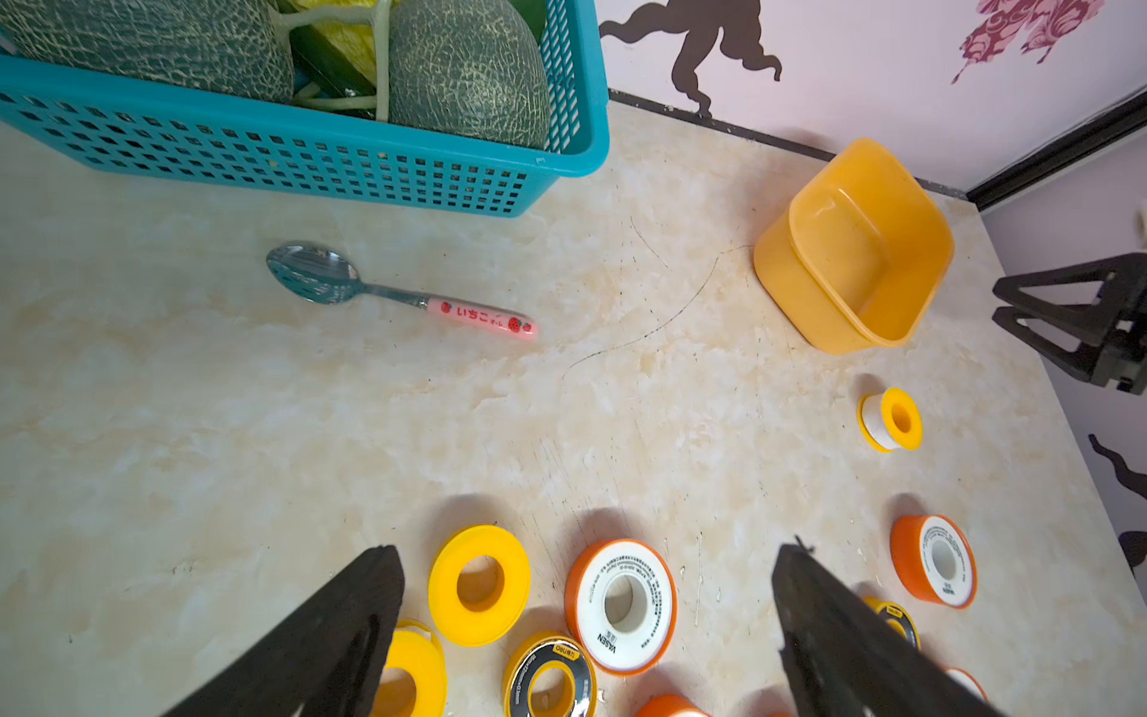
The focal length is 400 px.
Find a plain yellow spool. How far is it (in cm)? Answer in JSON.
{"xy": [472, 623], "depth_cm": 22.1}
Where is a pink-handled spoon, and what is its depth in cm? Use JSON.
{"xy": [316, 272], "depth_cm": 25.4}
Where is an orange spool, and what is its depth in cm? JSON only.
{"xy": [934, 561], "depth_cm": 35.8}
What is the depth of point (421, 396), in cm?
27.0
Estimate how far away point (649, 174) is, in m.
0.406
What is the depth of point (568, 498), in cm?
28.2
